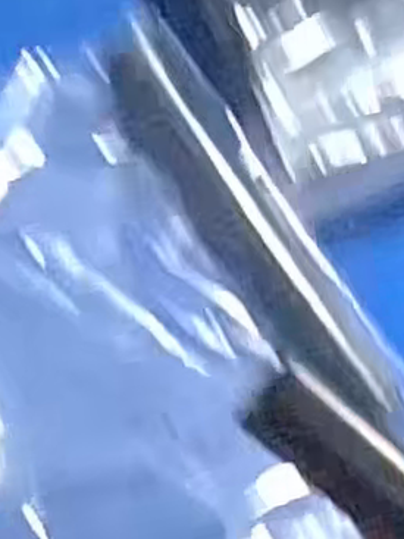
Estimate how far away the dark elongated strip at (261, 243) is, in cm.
49.4
